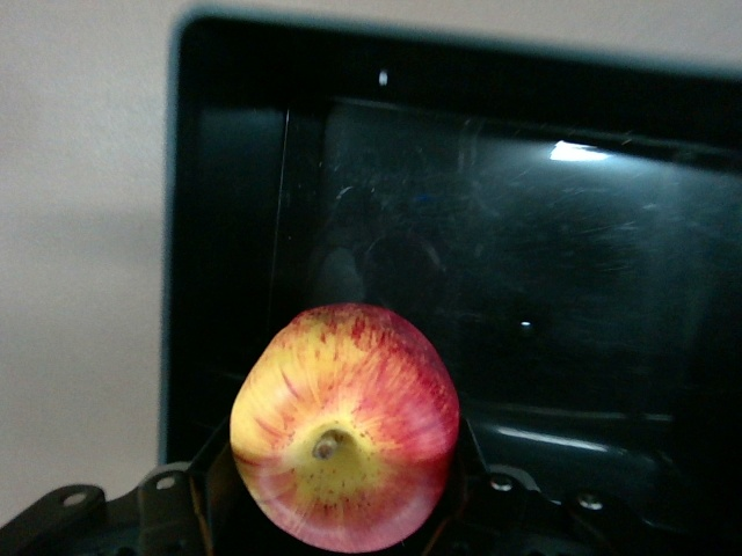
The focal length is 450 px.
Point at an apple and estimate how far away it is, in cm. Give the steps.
Position in the image: (343, 419)
Edges: (286, 532), (411, 324)
Size in pixels = √((411 - 286)² + (532 - 324)²) = 243 px
Physical size ≈ 7.1 cm
Depth = focal length · physical size / size in pixels = 450 · 7.1 / 243 = 13.1 cm
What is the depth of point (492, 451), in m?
0.275
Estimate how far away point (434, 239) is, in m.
0.251
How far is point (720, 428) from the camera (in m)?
0.254
